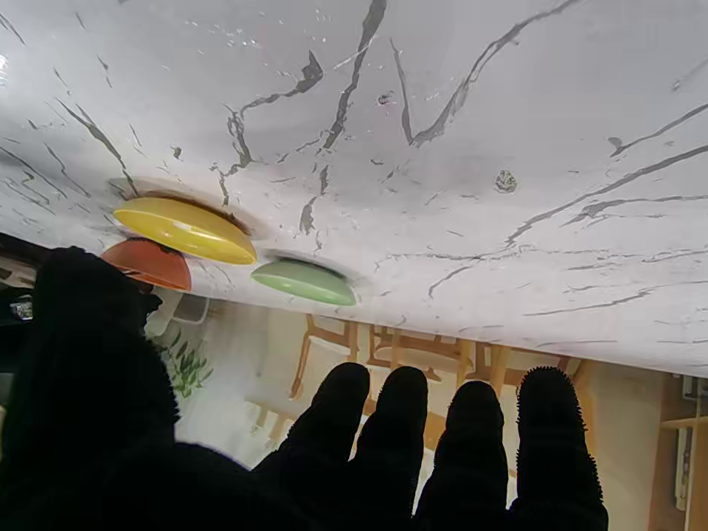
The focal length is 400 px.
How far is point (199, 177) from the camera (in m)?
0.22
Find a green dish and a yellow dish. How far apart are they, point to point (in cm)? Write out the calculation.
Green dish: at (302, 279), depth ≈ 33.6 cm
Yellow dish: at (213, 231), depth ≈ 25.8 cm
Offset across the image ≈ 5.3 cm
Depth offset = 33.6 - 25.8 = 7.8 cm
Straight-line distance = sqrt(offset across the image^2 + depth offset^2) = sqrt(5.3^2 + 7.8^2) = 9.4 cm
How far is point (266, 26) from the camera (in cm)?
10.6
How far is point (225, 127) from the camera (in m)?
0.16
